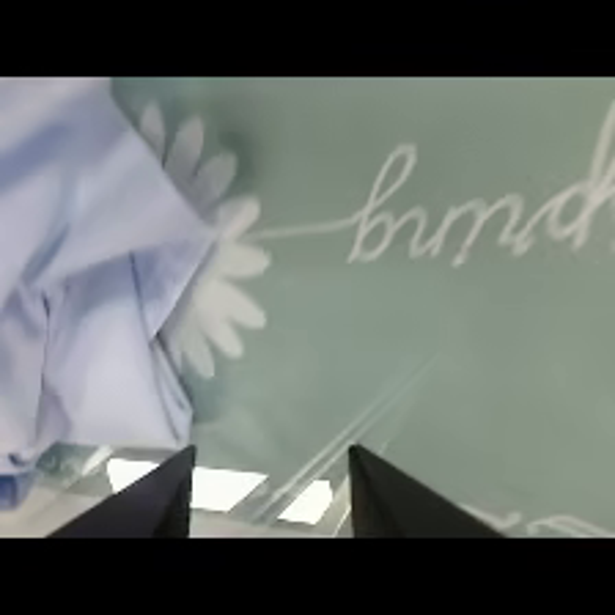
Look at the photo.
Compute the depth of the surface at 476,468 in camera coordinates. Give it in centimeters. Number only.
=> 23.5
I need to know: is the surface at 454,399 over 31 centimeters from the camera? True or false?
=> False.
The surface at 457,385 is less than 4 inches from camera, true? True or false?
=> False.
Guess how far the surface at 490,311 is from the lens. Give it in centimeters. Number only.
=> 21.5
